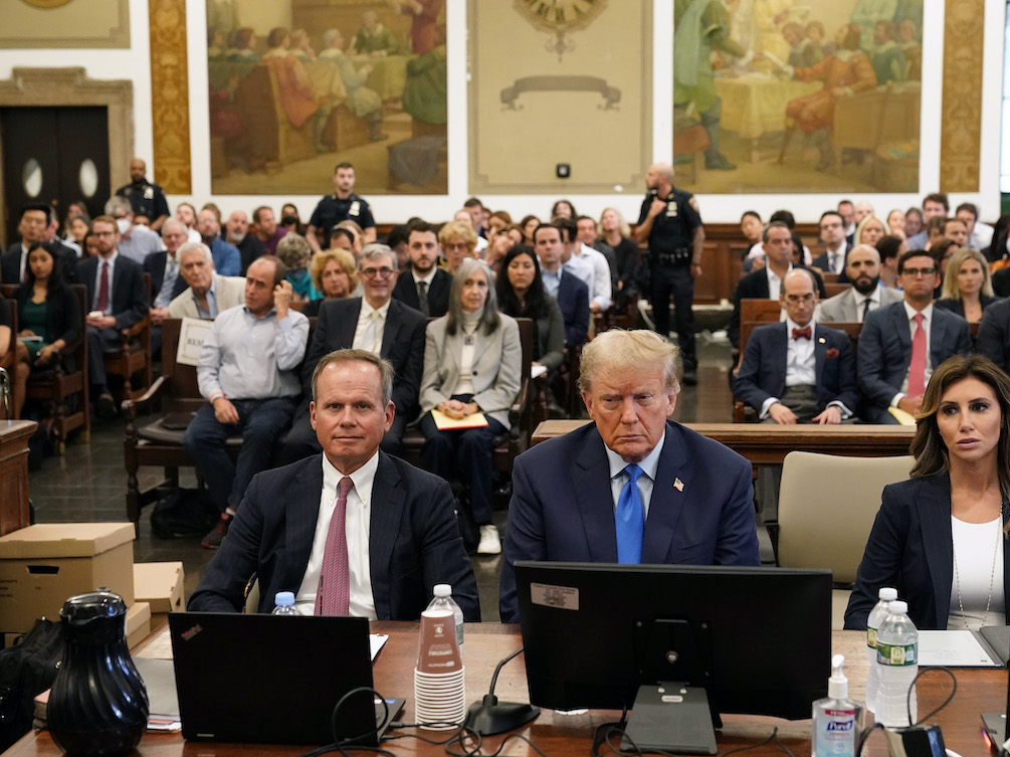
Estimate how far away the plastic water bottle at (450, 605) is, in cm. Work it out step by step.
Endpoints: (434, 585), (463, 653)
Actual size ≈ 13.5 cm
Size in pixels = √((463 − 434)² + (653 − 585)²) = 74 px
Focal length ≈ 1250 px
Distance from the camera = focal length × actual size / size in pixels = 1250 × 13.5 / 74 = 228.0 cm
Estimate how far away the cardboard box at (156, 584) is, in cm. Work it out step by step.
Endpoints: (159, 562), (159, 613)
Actual size ≈ 18.1 cm
Size in pixels = 613 − 562 = 51 px
Distance from the camera = focal length × actual size / size in pixels = 1250 × 18.1 / 51 = 443.6 cm
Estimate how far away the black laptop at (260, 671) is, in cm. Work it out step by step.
Endpoints: (174, 679), (373, 679)
Actual size ≈ 33.6 cm
Size in pixels = 373 − 174 = 199 px
Distance from the camera = focal length × actual size / size in pixels = 1250 × 33.6 / 199 = 211.1 cm
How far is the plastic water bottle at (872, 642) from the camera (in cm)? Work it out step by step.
Endpoints: (889, 587), (865, 708)
Actual size ≈ 22.4 cm
Size in pixels = √((889 − 865)² + (708 − 587)²) = 123 px
Distance from the camera = focal length × actual size / size in pixels = 1250 × 22.4 / 123 = 227.6 cm
